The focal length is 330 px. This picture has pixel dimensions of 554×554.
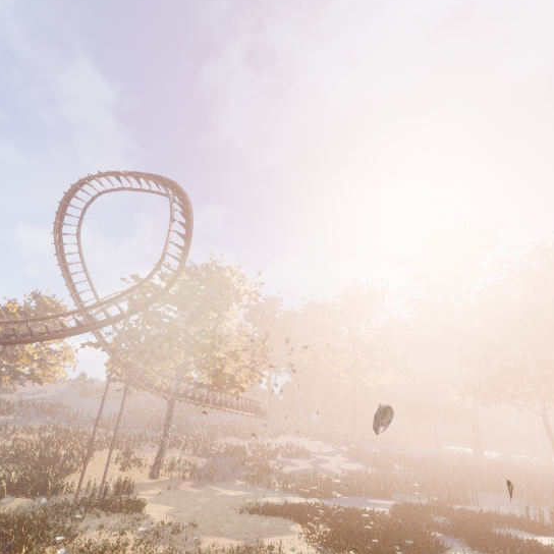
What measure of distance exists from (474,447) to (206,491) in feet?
156

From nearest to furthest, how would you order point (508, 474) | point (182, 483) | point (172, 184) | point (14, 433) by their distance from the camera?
point (172, 184)
point (182, 483)
point (14, 433)
point (508, 474)

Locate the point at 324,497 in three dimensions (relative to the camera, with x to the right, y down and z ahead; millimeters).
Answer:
(3621, 16935, 24865)

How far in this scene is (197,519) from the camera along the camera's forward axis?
16700 millimetres

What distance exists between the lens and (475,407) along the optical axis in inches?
2116

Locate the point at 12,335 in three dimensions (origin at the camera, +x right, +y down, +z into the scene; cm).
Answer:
(-1699, 382, 2082)

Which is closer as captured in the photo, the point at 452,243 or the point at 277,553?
the point at 277,553

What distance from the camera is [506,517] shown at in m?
19.6

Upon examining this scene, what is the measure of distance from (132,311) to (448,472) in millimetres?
39408

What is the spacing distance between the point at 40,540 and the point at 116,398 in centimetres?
5831

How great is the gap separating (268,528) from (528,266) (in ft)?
175

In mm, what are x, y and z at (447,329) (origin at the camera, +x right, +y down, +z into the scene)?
(24644, 7700, 47209)

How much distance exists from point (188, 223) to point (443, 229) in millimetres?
51796

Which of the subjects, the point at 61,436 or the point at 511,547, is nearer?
the point at 511,547

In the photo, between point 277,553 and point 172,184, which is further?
point 172,184

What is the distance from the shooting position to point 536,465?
54098 mm

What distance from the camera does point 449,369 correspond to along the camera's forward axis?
68.5 meters

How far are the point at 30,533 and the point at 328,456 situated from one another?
34622mm

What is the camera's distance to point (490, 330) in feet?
153

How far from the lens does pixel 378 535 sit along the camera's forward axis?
1422 centimetres

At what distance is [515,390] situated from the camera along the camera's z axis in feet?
138

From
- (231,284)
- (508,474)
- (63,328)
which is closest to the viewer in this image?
(63,328)

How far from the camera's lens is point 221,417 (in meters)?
67.1
